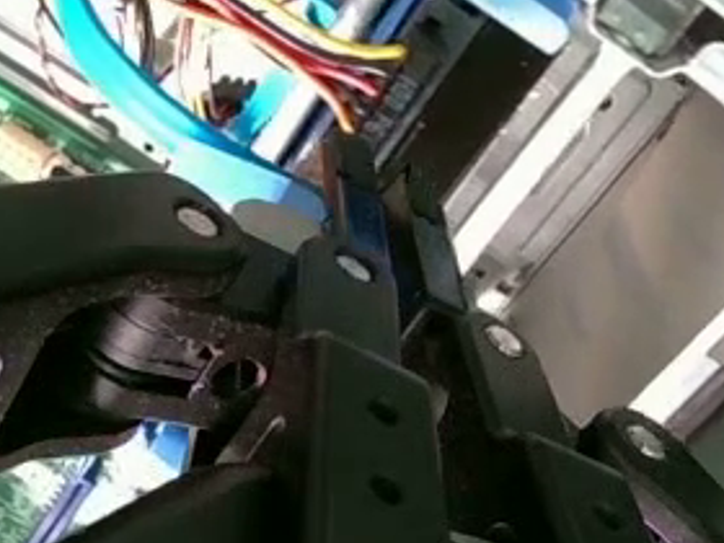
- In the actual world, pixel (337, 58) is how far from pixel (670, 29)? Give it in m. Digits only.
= 0.055
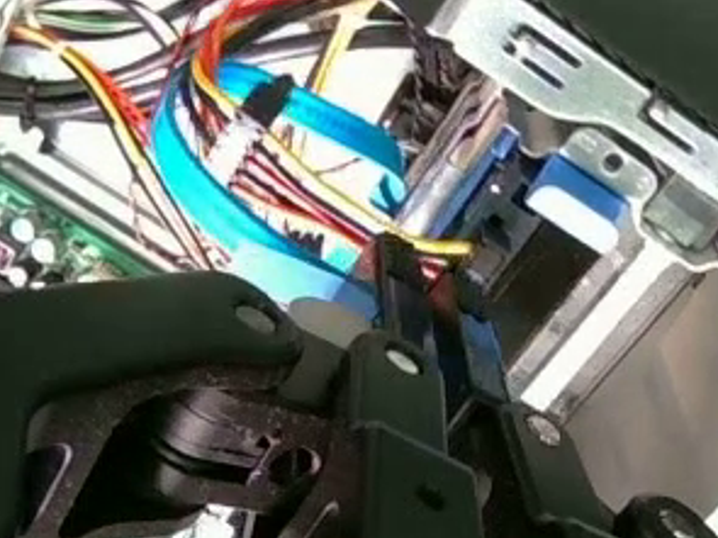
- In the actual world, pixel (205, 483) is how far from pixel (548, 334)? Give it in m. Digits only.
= 0.097
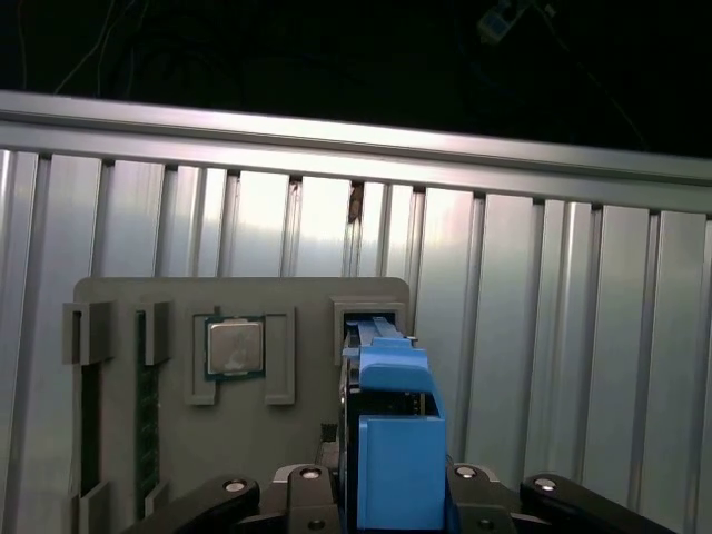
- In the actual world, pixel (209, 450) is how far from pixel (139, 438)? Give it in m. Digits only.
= 0.041
